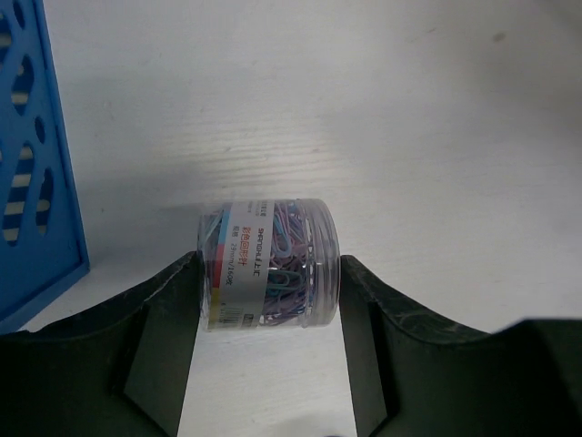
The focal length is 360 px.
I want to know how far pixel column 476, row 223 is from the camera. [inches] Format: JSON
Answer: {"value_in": 10.7}
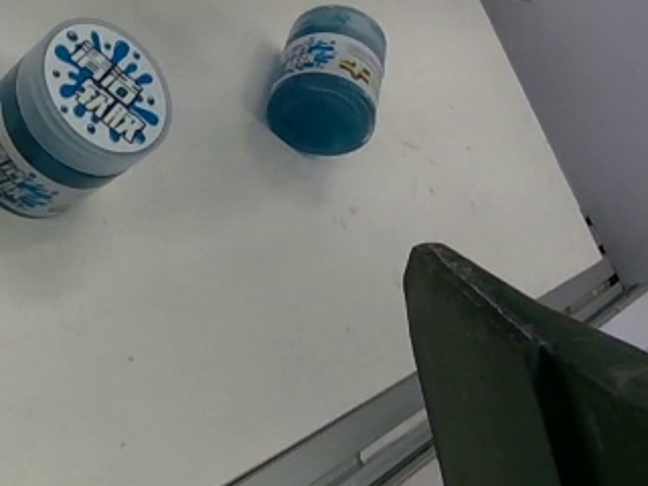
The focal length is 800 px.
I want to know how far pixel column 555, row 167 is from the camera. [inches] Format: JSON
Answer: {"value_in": 30.3}
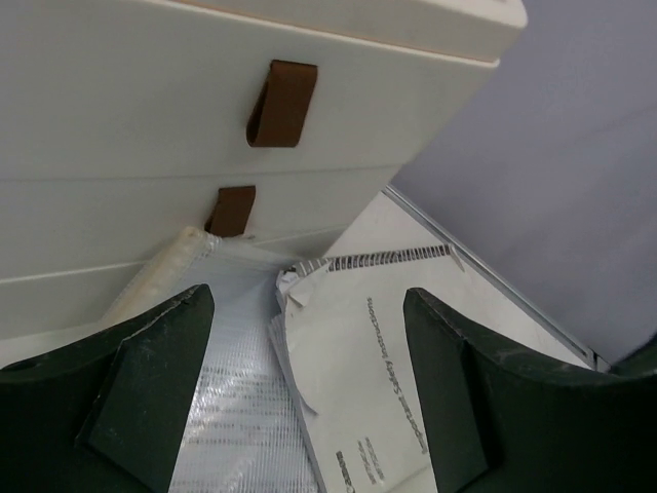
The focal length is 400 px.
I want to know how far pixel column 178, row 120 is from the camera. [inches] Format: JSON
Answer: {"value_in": 5.9}
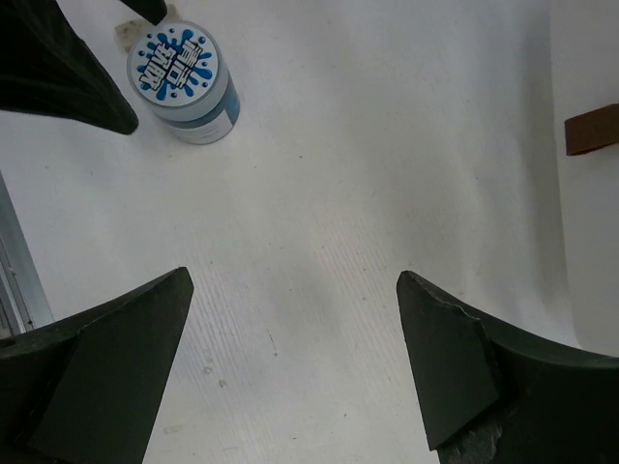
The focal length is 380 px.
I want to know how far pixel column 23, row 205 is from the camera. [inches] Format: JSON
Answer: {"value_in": 12.1}
